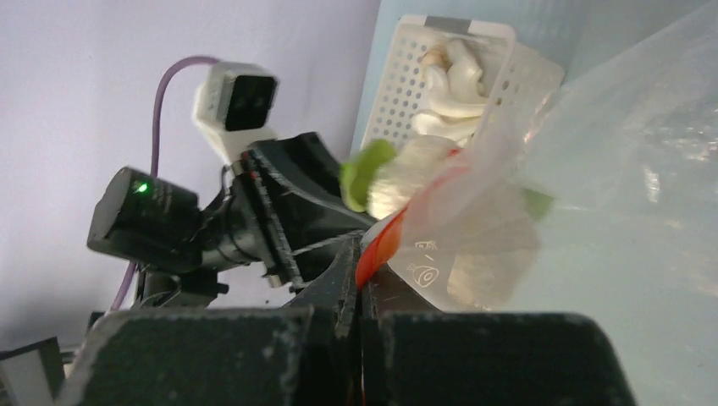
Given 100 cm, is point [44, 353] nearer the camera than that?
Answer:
yes
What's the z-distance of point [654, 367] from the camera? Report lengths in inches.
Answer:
roughly 10.1 in
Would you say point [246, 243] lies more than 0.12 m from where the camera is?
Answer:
yes
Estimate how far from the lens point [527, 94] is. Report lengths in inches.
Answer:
roughly 13.1 in
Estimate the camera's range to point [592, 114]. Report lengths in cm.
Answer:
roughly 30.9 cm
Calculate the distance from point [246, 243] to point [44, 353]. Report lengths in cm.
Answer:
roughly 53.3 cm
